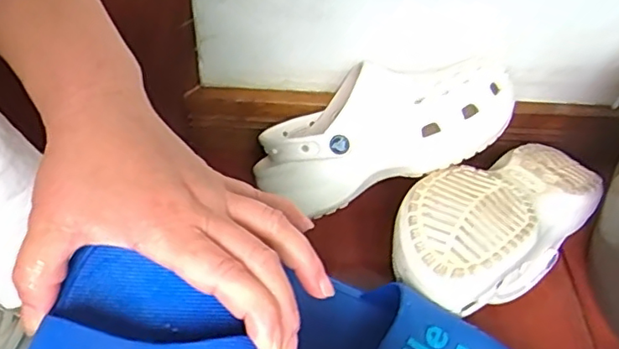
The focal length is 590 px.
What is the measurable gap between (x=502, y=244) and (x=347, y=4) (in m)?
0.231

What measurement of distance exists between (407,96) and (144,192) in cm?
30.2

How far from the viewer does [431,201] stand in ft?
1.513

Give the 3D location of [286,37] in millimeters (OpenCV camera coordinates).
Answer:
(-21, -123, 534)

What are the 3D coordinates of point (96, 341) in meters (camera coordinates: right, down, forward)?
(-0.083, 0.065, 0.231)

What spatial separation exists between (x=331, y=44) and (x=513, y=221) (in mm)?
225

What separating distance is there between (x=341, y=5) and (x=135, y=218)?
0.316m

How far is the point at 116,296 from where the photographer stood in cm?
26.6

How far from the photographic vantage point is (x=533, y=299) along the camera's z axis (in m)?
0.525

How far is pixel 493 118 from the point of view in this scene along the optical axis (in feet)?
1.617

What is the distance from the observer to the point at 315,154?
1.619ft

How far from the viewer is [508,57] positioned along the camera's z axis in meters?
0.529

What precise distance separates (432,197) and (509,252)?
71mm

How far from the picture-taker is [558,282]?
1.763 ft

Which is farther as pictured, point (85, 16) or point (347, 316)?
point (347, 316)

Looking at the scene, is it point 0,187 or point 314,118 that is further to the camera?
point 314,118

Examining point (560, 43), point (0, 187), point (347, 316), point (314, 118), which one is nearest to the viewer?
point (0, 187)

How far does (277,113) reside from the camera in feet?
1.929

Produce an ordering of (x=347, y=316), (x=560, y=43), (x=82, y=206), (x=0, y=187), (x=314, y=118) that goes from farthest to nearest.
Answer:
(x=314, y=118) → (x=560, y=43) → (x=347, y=316) → (x=0, y=187) → (x=82, y=206)

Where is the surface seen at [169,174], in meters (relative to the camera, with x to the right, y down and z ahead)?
(-0.061, 0.000, 0.259)

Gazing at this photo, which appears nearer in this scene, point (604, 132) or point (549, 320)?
point (549, 320)

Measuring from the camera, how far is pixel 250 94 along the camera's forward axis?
58.2cm

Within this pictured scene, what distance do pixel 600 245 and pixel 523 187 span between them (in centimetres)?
10.4
